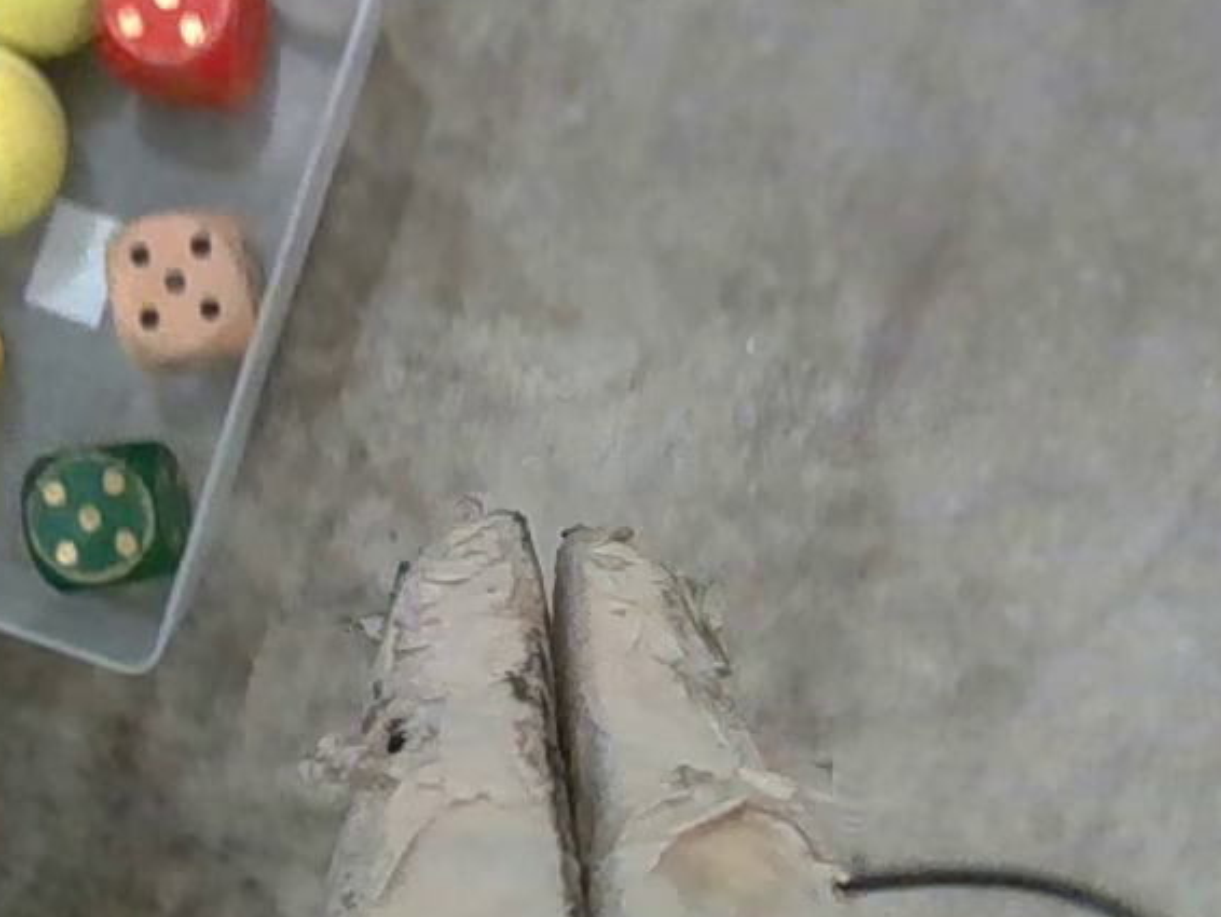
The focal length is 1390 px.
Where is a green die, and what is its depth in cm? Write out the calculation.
Pixel: (106, 493)
Edges: (23, 525), (188, 507)
Apparent size = √((188 − 23)² + (525 − 507)²) = 166 px
Physical size ≈ 5.8 cm
Distance = focal length × physical size / apparent size = 1390 × 5.8 / 166 = 48.6 cm
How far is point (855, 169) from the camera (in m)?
0.520
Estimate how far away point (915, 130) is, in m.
0.518
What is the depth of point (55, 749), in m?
0.558
